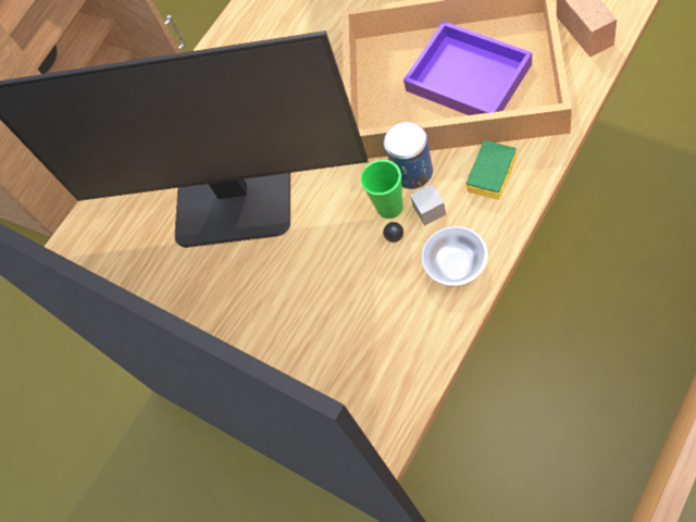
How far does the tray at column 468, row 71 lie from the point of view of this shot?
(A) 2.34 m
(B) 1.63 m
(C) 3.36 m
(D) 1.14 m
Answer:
B
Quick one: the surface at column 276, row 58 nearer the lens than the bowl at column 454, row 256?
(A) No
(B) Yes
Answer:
B
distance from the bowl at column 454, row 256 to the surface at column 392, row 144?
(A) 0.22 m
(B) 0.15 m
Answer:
A
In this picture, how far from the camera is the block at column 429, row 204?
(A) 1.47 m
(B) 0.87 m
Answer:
A
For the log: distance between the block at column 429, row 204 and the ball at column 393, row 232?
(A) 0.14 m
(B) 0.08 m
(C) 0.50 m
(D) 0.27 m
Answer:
B
